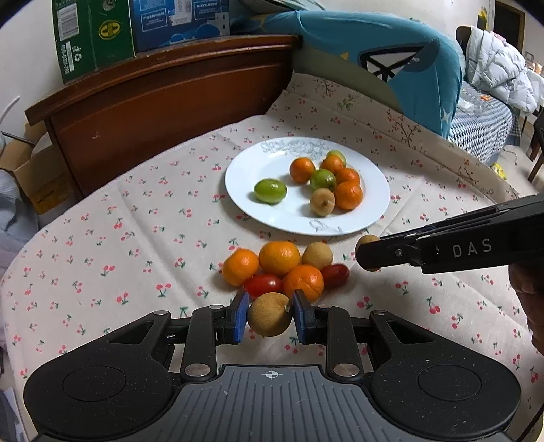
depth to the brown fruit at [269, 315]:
13 cm
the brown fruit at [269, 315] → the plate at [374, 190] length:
23 cm
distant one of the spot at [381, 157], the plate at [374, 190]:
the spot at [381, 157]
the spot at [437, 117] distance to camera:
27 cm
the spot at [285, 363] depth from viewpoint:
17 cm
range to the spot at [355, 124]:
38 cm
